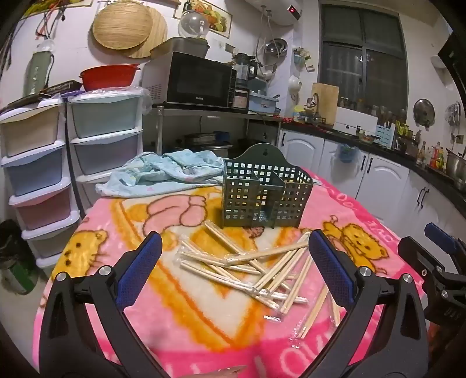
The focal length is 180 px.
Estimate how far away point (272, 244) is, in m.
0.322
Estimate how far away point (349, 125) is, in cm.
158.1
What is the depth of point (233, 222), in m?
0.356
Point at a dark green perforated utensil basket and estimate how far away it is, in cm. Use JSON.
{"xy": [267, 192], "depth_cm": 35.2}
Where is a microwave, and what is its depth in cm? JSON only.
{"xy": [177, 79], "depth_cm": 69.1}
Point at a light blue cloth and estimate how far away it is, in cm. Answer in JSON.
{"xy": [151, 174], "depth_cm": 46.7}
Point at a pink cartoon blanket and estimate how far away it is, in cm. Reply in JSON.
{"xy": [198, 324], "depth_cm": 16.4}
